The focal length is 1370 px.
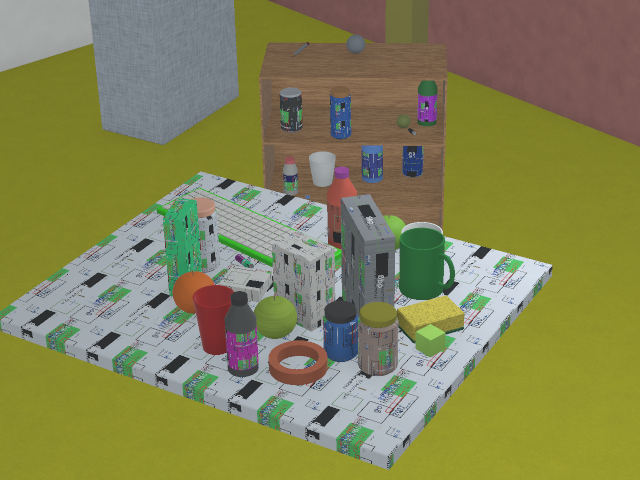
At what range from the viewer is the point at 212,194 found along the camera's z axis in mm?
3043

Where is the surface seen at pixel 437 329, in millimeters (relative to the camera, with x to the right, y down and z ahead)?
(216, 165, 2522)

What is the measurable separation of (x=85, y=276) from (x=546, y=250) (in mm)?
1968

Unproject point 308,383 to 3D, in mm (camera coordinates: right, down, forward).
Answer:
(-21, 256, 2448)

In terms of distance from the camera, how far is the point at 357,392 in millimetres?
2424

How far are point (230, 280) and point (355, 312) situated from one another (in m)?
0.341

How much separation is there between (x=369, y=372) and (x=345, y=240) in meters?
0.276

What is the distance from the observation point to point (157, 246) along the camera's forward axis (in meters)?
2.883

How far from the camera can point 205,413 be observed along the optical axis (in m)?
3.645

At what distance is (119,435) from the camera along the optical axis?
3570 millimetres

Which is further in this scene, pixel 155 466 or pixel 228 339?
pixel 155 466

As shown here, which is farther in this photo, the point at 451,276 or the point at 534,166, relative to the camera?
the point at 534,166

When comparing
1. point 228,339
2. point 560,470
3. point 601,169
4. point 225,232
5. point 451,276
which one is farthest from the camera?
point 601,169

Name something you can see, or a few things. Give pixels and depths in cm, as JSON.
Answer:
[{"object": "mug", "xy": [423, 264], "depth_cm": 264.1}]

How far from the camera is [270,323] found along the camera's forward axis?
2.529m

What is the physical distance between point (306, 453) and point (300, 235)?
3.450 feet

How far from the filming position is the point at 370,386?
8.000ft

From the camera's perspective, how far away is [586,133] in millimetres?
5078
